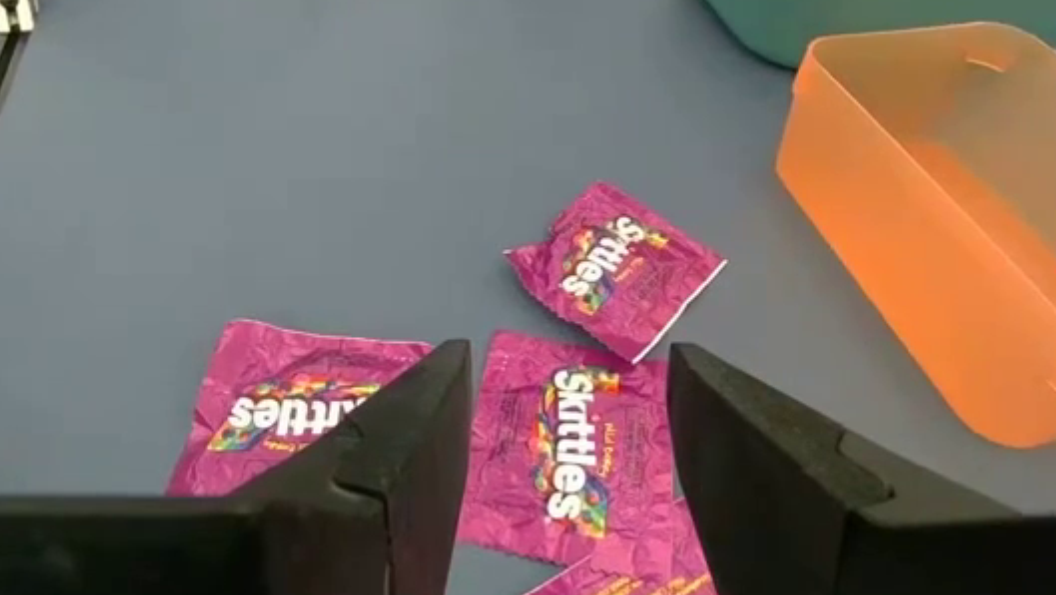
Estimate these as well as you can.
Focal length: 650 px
In a top-to-bottom list of what's in the photo, would the magenta packet located at (619, 270) be placed after the candy located at (571, 468)?
no
If this photo were flipped upside down, would the candy located at (571, 468) appear above the magenta packet located at (619, 270)?
yes
